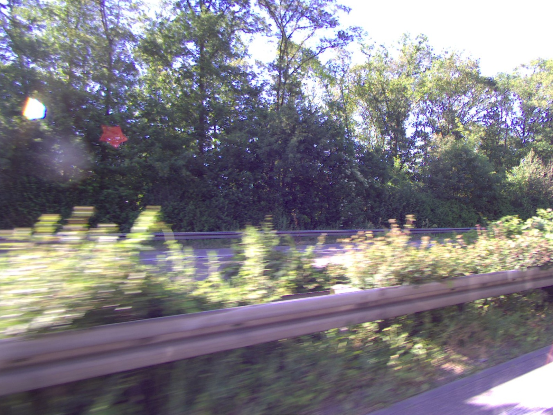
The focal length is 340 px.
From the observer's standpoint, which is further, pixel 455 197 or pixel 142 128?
pixel 455 197

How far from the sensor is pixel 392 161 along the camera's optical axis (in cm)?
4214

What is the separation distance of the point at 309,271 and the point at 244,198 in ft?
53.3

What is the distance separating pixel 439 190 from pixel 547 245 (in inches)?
1070

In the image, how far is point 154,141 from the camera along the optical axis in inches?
728

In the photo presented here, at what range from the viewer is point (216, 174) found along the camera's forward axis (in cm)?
2079

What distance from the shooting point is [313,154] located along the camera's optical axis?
2199 cm

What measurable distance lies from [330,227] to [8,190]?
51.7 ft

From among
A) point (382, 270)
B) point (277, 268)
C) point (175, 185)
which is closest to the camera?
point (382, 270)

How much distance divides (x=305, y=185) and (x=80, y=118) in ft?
49.0

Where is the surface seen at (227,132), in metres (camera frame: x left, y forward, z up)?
(3.09, 21.89, 4.59)

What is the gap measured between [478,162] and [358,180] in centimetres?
1432

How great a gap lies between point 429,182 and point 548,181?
23273mm

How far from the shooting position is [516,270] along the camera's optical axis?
4415 millimetres

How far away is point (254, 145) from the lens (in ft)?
71.9

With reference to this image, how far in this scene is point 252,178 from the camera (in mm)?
20601

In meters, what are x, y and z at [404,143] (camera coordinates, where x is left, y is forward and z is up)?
(-15.65, 40.89, 7.56)

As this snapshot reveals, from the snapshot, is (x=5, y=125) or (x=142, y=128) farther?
(x=142, y=128)

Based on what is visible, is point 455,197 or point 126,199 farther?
point 455,197

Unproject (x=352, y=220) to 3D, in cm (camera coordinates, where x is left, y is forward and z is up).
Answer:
(-538, 2375, -88)

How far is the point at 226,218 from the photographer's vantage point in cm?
1981

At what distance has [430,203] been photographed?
28.3 metres

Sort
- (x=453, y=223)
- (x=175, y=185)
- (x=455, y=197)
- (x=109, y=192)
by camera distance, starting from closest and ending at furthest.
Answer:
(x=109, y=192) → (x=175, y=185) → (x=453, y=223) → (x=455, y=197)
